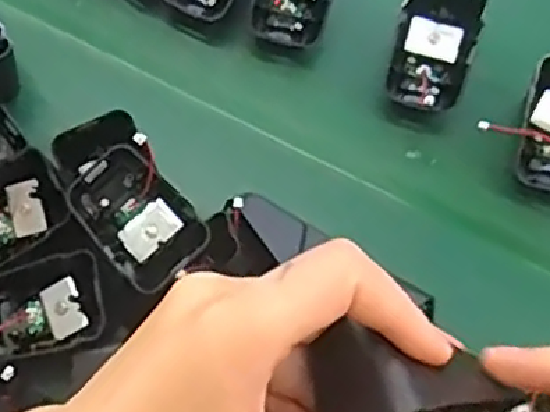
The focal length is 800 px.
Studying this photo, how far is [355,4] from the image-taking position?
1.612 ft

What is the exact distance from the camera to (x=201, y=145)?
443mm

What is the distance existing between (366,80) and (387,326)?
25.9 centimetres

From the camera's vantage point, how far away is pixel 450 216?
17.27 inches

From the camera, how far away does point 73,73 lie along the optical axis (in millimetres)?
438

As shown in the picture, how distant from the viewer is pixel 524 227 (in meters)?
0.442

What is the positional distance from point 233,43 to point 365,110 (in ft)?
0.284

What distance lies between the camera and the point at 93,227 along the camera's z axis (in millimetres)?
384

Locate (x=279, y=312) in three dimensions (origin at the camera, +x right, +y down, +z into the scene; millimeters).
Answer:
(1, 30, 225)

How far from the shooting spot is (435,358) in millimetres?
247

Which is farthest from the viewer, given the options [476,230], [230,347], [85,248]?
[476,230]

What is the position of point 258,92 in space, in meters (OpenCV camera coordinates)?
(-0.010, -0.065, 0.462)

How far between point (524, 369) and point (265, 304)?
90mm

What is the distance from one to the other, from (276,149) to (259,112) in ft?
0.089

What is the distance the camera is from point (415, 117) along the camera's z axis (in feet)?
1.517

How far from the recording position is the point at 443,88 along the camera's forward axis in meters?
0.447

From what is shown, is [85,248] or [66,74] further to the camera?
[66,74]

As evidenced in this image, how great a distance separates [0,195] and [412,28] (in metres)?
0.242

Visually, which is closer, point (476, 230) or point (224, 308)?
point (224, 308)

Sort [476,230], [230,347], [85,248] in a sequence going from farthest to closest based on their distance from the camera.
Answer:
[476,230] → [85,248] → [230,347]

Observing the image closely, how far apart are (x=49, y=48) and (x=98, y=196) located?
0.106 meters

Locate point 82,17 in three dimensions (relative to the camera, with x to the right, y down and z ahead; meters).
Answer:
(-0.113, -0.111, 0.463)

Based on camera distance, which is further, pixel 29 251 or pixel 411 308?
pixel 29 251
